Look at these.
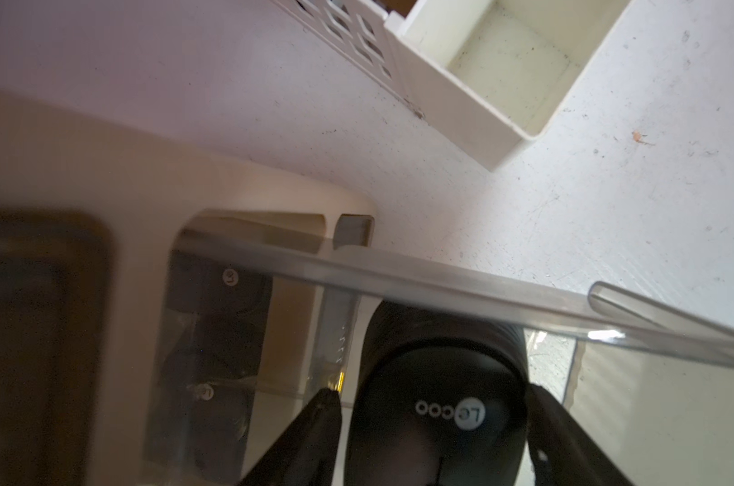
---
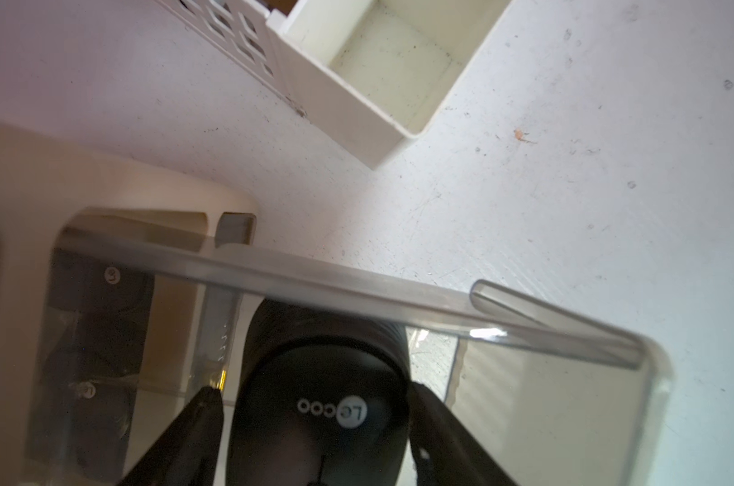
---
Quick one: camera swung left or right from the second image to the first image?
left
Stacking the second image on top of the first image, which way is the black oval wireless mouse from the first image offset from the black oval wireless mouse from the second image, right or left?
right
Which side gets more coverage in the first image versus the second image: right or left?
left
